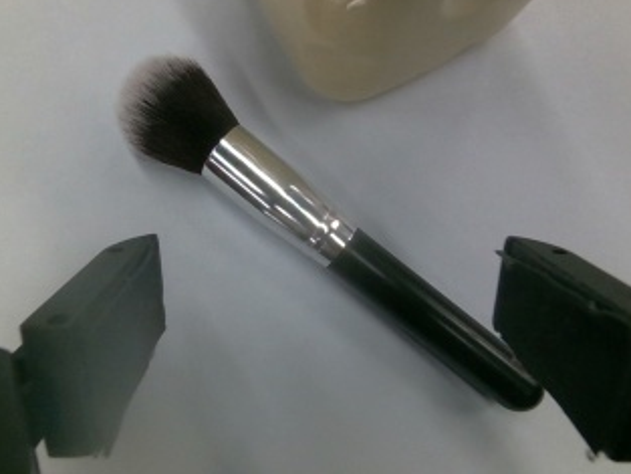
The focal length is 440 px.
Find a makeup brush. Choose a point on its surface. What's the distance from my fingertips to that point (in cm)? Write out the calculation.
Where the fingertips would meet: pixel (324, 256), depth ≈ 11.2 cm
Makeup brush: pixel (182, 128), depth ≈ 13.1 cm
Ahead = object depth − fingertip depth = 13.1 − 11.2 = 1.9 cm
Right of the fingertips ≈ -4.1 cm
Down from the fingertips ≈ -3.7 cm
Distance = √(ahead² + right² + down²) = √(1.9² + (-4.1)² + (-3.7)²) = 5.8 cm
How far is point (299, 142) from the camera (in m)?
0.153
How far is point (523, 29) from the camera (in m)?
0.155
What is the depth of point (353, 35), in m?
0.105
